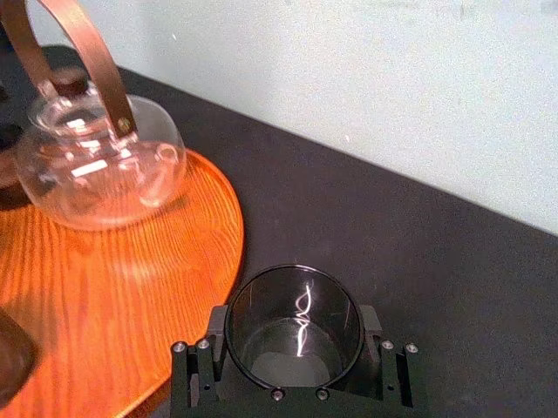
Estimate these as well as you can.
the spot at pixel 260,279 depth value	19 centimeters
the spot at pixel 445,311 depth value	24 centimeters
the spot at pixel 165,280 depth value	27 centimeters
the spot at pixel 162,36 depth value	50 centimeters
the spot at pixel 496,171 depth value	30 centimeters
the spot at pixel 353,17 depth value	31 centimeters
